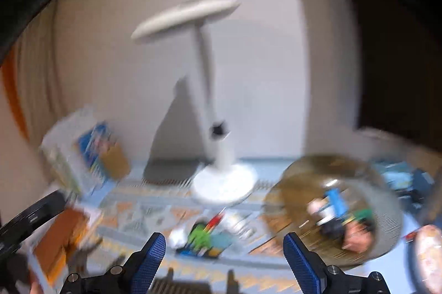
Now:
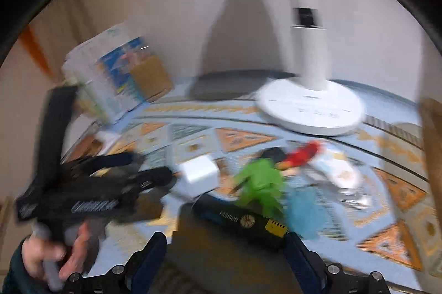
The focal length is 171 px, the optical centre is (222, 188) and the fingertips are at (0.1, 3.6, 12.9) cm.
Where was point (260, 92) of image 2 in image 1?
[192, 181]
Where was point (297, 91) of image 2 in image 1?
[214, 177]
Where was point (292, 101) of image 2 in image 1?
[211, 185]
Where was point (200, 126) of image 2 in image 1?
[159, 205]
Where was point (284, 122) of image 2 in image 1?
[207, 200]
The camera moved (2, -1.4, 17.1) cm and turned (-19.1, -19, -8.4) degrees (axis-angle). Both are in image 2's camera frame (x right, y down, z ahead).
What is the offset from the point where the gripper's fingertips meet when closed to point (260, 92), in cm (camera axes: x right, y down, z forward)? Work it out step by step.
Same point in image 1: (192, 181)
Lens distortion: too large to triangulate
Estimated depth: about 22.1 cm
Right of the camera: about 5.6 cm
Down from the camera: about -14.4 cm
Offset = (right, down, depth) - fingertips = (5.6, -14.4, 22.1) - (0.1, 3.6, 12.9) = (5.5, -18.0, 9.2) cm
If I closed now, would that point be between the fingertips? no
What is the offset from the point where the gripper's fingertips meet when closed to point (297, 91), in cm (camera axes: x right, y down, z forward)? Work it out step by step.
Same point in image 1: (214, 177)
Lens distortion: too large to triangulate
Estimated depth: about 19.8 cm
Right of the camera: about 10.5 cm
Down from the camera: about -13.8 cm
Offset = (right, down, depth) - fingertips = (10.5, -13.8, 19.8) - (0.1, 3.6, 12.9) = (10.4, -17.4, 6.9) cm
If I closed now, would that point be between the fingertips? no
